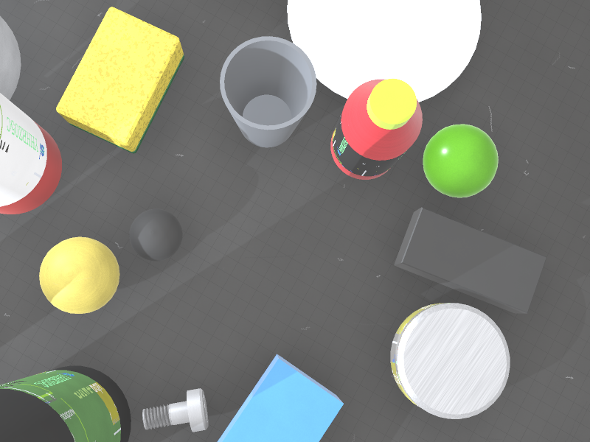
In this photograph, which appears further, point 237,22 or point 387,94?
point 237,22

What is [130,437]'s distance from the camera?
53.2 centimetres

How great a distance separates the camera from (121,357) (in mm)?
539

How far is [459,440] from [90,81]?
39.3cm

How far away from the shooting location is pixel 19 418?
33.6cm

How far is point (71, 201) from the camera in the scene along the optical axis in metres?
0.552

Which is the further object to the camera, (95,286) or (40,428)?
(95,286)

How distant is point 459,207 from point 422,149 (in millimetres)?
55

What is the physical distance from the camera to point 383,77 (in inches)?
22.41

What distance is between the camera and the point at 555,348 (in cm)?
55.6

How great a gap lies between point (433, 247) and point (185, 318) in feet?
0.651

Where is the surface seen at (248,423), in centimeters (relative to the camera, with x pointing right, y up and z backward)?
(-3.3, -14.2, -48.9)

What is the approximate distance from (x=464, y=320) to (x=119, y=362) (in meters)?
0.264

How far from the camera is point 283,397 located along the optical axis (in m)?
0.493

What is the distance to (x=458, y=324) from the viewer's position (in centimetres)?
52.0

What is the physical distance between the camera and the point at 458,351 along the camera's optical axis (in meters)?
0.517

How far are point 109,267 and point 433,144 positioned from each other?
257mm

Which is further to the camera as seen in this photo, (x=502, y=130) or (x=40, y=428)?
(x=502, y=130)

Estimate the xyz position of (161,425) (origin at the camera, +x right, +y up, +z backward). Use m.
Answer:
(-0.098, -0.151, -0.518)

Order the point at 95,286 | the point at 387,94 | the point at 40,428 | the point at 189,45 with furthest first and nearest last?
the point at 189,45 > the point at 95,286 > the point at 387,94 > the point at 40,428

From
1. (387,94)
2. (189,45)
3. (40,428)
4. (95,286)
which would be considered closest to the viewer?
(40,428)

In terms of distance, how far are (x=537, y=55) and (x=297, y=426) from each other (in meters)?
0.359

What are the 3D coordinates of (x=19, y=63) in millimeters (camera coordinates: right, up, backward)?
(-220, 126, -560)
